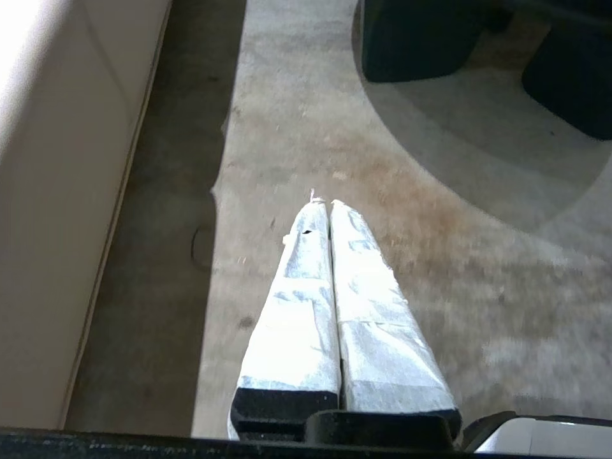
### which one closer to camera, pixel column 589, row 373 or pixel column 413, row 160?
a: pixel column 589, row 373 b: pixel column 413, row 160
a

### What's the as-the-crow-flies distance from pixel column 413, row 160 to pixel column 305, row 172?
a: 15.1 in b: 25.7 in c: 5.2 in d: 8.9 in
d

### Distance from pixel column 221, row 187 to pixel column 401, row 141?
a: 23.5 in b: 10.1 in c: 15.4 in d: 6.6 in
c

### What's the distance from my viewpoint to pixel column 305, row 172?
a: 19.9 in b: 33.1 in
b

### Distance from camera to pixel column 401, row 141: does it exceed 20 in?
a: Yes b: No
a

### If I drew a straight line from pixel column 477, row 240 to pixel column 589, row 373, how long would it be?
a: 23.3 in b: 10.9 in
b

